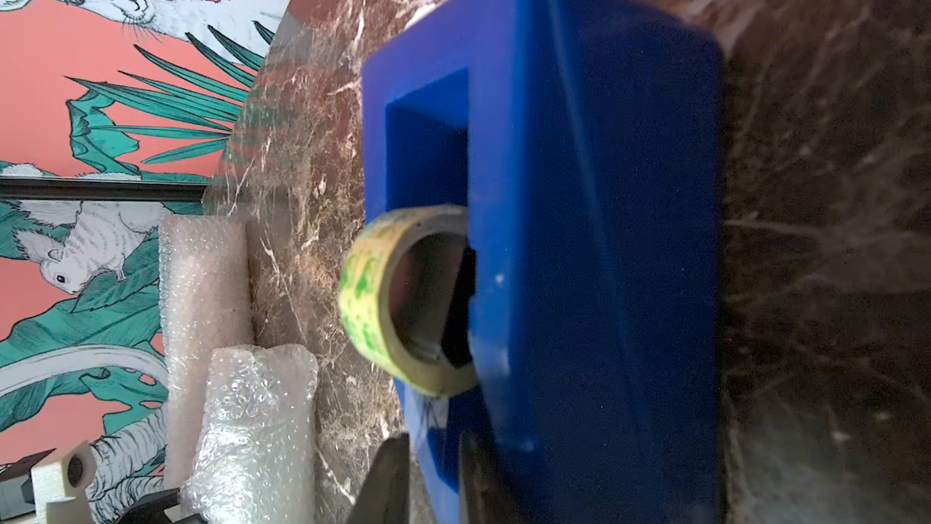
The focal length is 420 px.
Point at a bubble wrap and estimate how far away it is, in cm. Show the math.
Position in the image: (250, 486)
Edges: (195, 463), (312, 464)
Size in pixels = √((312 - 195)² + (464 - 463)²) = 117 px
True size ≈ 8.4 cm
Depth = focal length × true size / size in pixels = 420 × 8.4 / 117 = 30.2 cm
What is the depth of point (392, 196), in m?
0.10
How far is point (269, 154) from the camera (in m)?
0.43
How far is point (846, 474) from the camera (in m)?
0.08
